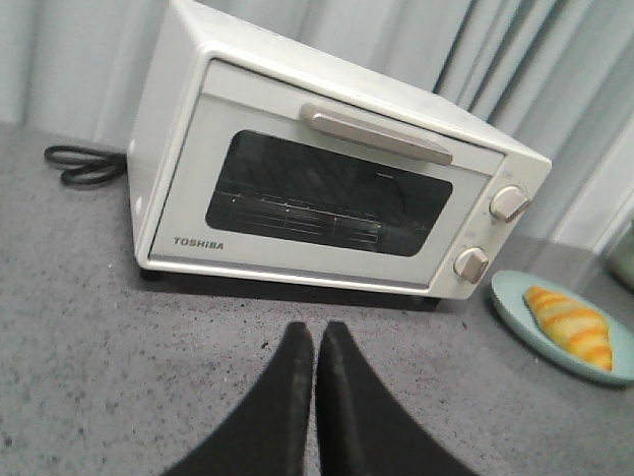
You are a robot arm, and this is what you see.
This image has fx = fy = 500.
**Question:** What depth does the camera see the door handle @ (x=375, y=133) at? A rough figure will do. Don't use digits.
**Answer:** Fifteen inches.

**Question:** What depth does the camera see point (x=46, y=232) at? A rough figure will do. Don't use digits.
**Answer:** Seventeen inches.

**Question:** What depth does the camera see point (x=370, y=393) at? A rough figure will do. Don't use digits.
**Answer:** Three inches.

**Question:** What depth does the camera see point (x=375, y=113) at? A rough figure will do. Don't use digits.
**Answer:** Fifteen inches.

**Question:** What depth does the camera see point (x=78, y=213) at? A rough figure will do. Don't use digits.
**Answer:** Nineteen inches.

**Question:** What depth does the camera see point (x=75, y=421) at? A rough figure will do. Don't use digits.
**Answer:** Twelve inches.

